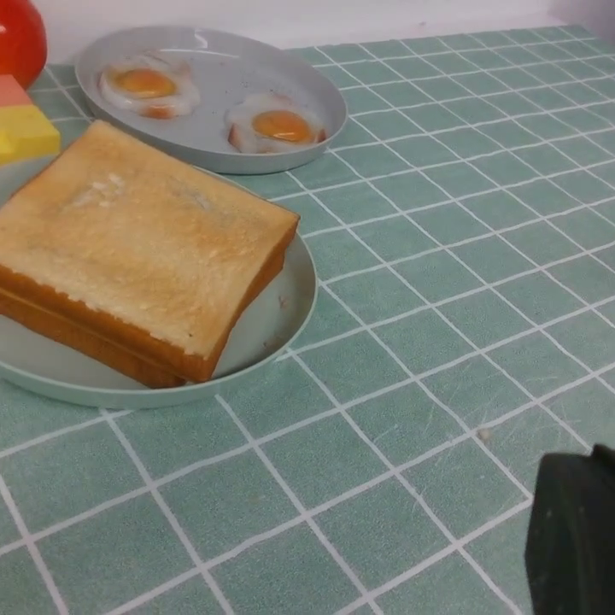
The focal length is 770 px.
Prompt: Can you estimate how far the sandwich at pixel (x=125, y=254) is from the plate at pixel (x=19, y=355)? (in cm)
Response: 6.3cm

Prompt: Verify: width of the sandwich at pixel (x=125, y=254) > 21cm?
Response: no

Prompt: Please tell me the depth of the plate at pixel (x=19, y=355) as seen from the camera. (in cm)
Response: 33.4cm

Prompt: What's the distance from my viewpoint to the sandwich at pixel (x=125, y=254)? (in cm)
Response: 33.6cm

